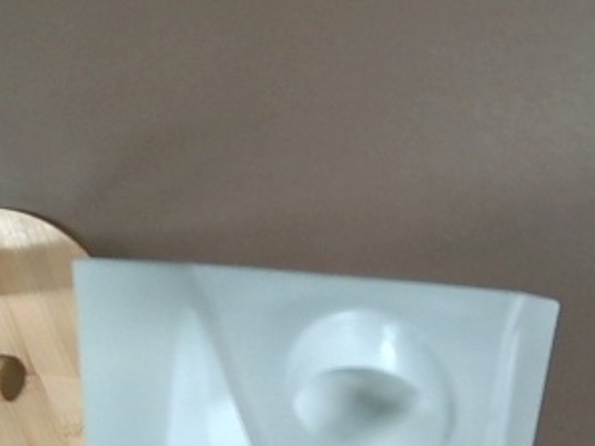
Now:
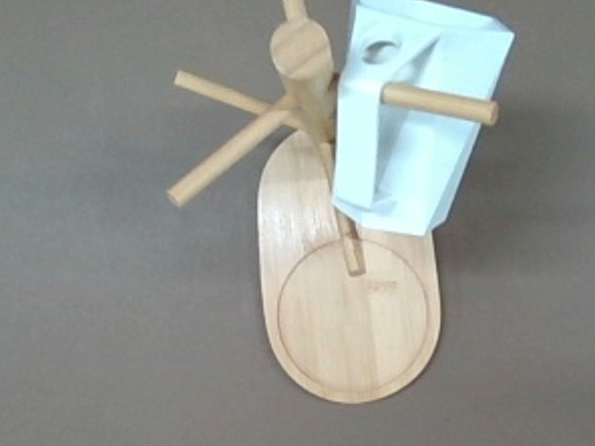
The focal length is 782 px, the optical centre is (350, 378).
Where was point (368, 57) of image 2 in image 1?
moved
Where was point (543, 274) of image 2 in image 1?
hidden
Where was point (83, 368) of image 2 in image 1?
out of view
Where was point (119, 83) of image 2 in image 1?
out of view
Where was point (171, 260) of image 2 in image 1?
out of view
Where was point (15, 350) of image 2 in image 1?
out of view
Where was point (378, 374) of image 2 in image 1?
out of view
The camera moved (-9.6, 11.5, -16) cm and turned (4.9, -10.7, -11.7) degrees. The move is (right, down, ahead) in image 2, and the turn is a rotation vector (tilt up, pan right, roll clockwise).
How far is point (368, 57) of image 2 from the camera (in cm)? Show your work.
In image 1: it moved, so can't triangulate
Depth by eye ≈ 35.3 cm
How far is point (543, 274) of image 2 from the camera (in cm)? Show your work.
In image 1: hidden, so can't triangulate
Depth by eye ≈ 61.2 cm
